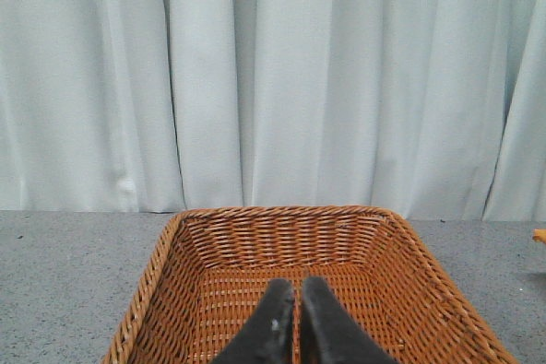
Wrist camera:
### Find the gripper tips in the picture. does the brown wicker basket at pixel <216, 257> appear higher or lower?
The brown wicker basket at pixel <216, 257> is higher in the picture.

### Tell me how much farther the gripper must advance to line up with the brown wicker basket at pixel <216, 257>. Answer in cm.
33.1 cm in the pointing direction.

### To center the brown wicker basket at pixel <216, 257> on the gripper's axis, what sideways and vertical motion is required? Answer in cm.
To line the gripper up with the brown wicker basket at pixel <216, 257> in its own frame, it should move 7.9 cm left and 14.9 cm down.

